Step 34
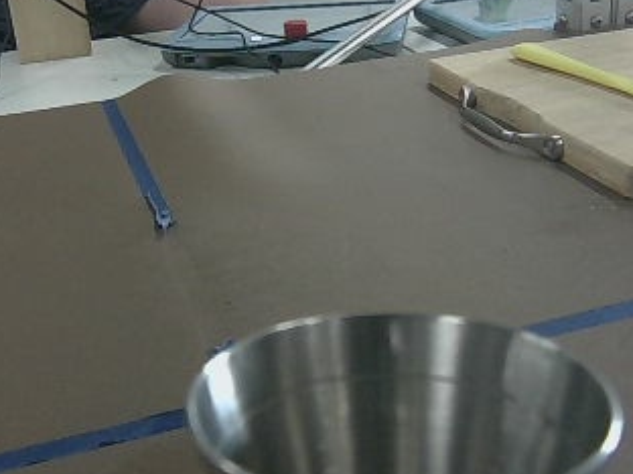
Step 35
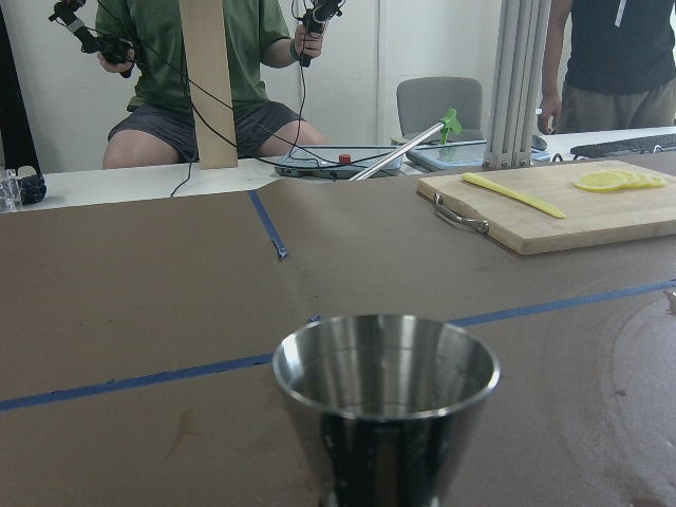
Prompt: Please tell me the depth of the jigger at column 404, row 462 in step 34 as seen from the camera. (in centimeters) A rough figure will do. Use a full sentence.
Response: The distance from the camera to the jigger at column 404, row 462 in step 34 is 22 cm.

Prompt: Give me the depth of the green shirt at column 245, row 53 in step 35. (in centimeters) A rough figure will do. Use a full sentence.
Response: The depth of the green shirt at column 245, row 53 in step 35 is 156 cm.

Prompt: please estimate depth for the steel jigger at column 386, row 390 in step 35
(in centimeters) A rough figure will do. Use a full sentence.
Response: From where the picture was taken, the steel jigger at column 386, row 390 in step 35 is about 22 cm away.

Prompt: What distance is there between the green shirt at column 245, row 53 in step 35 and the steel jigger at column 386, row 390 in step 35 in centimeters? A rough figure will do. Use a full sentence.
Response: Taking depth into account, the green shirt at column 245, row 53 in step 35 and the steel jigger at column 386, row 390 in step 35 are 155 cm apart.

